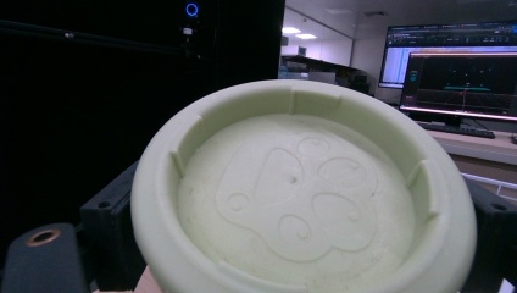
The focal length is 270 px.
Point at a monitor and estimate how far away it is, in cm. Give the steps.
Position in the image: (460, 84)
Edges: (458, 53), (458, 122)
Apparent size = 122 - 53 = 69 px
Actual size: about 38.4 cm
Depth = focal length * actual size / apparent size = 270 * 38.4 / 69 = 150.3 cm
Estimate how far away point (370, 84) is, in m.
4.096
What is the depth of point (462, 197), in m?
0.070
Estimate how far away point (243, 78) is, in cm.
144.2
